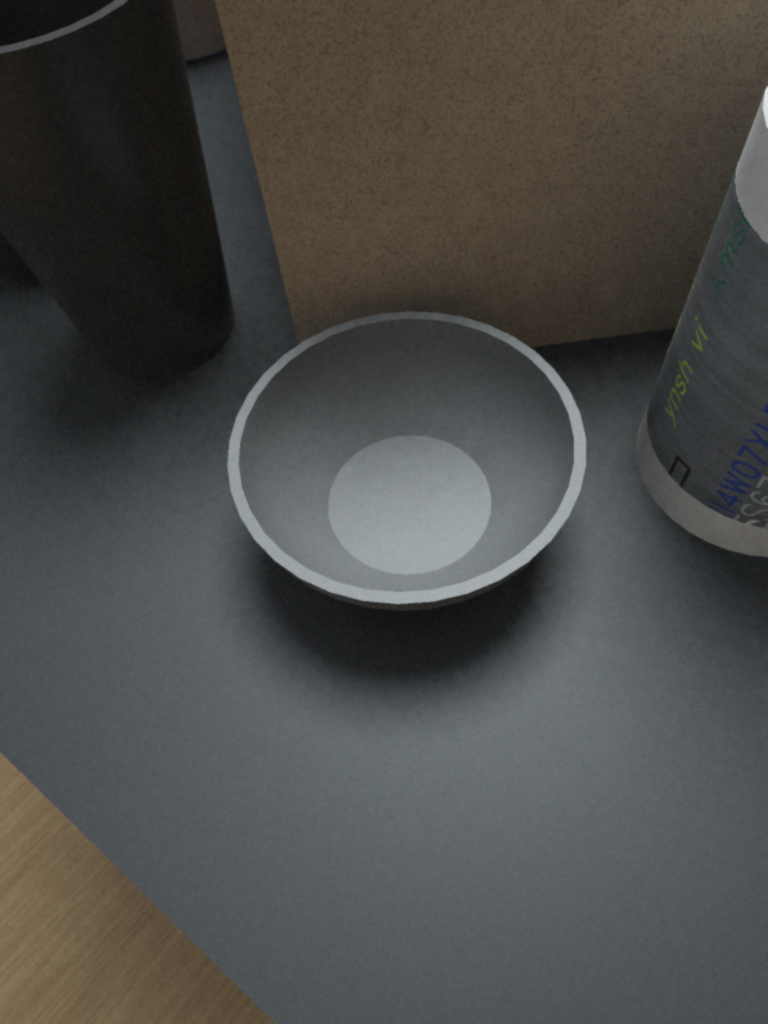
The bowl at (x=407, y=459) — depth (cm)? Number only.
22.8
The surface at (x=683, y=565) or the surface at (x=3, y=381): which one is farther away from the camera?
surface at (x=3, y=381)
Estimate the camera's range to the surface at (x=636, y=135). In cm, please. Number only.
18.9
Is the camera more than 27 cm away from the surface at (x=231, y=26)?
no
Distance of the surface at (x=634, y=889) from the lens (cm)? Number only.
16.6
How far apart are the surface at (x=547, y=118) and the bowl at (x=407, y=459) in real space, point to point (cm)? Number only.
10.0
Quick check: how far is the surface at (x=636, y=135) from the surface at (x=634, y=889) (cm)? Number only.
18.7
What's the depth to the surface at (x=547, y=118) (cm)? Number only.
18.3
